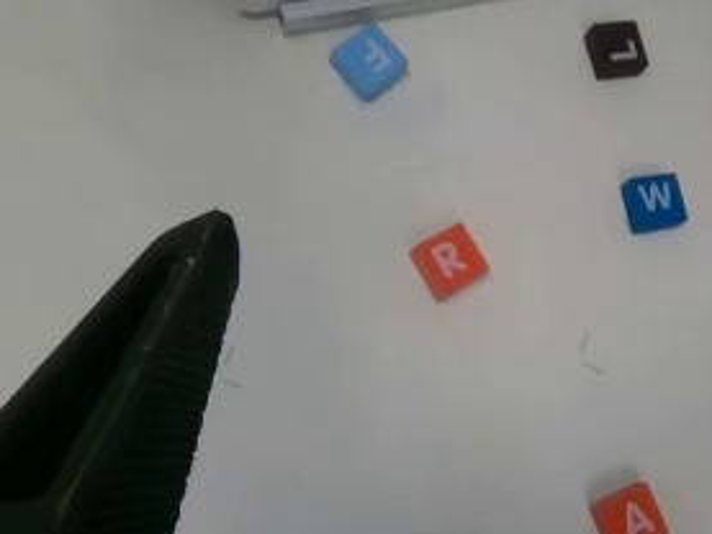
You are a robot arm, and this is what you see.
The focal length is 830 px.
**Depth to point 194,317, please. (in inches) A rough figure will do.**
The camera is 4 inches from point 194,317.

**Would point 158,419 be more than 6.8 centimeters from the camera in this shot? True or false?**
True

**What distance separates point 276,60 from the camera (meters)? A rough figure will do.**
The depth is 0.46 meters.

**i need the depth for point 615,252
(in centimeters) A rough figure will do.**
Maybe 45 centimeters.

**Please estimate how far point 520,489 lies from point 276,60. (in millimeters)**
It comes to 260 millimeters.

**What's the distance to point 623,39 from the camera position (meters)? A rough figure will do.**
0.47 meters, roughly.

